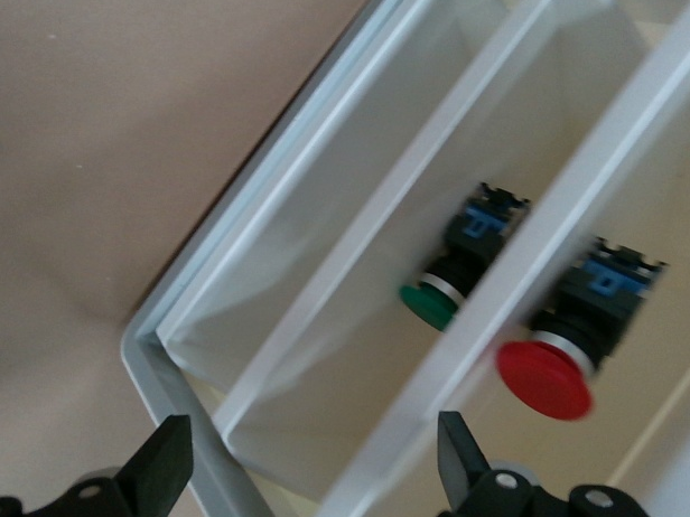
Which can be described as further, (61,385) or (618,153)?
(61,385)

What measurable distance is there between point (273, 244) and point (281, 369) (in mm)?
78

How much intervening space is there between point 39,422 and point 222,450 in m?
0.12

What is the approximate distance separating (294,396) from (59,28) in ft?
0.59

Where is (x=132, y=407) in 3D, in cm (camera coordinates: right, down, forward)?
(-13.6, 9.6, 27.6)

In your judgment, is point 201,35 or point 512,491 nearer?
point 512,491

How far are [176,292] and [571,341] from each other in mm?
193

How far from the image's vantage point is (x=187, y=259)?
0.24m

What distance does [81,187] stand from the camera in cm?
19.1

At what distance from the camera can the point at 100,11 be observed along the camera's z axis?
165mm

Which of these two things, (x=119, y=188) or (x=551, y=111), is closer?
(x=119, y=188)

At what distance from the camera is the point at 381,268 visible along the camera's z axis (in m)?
0.22

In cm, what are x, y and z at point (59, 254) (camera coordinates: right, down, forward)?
(-13.2, -0.2, 19.9)

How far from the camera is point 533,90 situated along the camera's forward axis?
0.23 m

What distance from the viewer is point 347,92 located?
24.3 cm

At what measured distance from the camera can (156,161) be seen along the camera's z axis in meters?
0.21

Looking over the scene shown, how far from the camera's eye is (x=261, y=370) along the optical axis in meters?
0.20

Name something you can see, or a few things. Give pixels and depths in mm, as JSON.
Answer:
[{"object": "green-capped button", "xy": [436, 306], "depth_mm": 224}, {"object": "red-capped button", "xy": [548, 378], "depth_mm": 172}]
